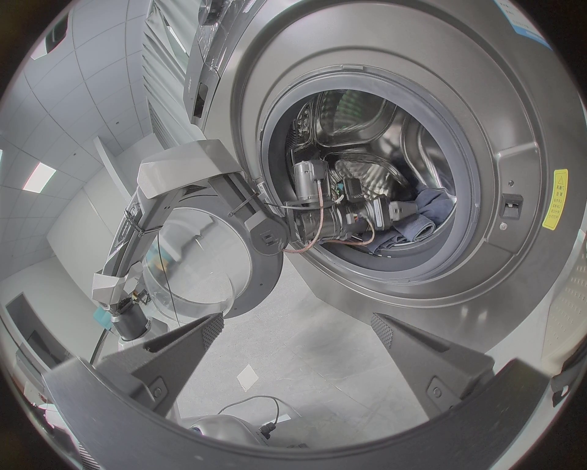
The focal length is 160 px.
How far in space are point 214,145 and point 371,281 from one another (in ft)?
1.165

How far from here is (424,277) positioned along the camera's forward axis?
18.3cm

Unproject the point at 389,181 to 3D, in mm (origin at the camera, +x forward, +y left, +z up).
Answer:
(397, -273, 150)

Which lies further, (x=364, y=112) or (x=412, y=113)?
(x=364, y=112)

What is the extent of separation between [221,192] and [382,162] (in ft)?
1.358

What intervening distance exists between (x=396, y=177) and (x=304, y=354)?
0.643 metres

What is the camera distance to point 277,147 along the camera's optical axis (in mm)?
247

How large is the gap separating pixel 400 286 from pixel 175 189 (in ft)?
1.209

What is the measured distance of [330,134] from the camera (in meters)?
0.446

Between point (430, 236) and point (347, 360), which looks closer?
point (430, 236)

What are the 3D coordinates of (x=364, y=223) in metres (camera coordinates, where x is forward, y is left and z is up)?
(0.255, -0.120, 0.018)

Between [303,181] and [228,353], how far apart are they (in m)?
0.827

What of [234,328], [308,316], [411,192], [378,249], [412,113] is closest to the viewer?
[412,113]

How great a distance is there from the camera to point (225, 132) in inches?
10.43

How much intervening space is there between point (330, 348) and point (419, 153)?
2.075 feet

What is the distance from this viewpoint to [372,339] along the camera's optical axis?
419mm

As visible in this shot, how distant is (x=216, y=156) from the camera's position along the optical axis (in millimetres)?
187

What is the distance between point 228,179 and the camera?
198mm

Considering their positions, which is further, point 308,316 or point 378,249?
point 308,316

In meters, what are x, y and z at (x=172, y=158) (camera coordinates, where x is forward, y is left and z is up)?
(0.159, 0.153, 0.097)

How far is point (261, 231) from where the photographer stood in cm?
21.3

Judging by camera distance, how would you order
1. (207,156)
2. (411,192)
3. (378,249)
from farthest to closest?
(411,192) > (378,249) > (207,156)

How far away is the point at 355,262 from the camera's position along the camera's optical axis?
30.4 centimetres
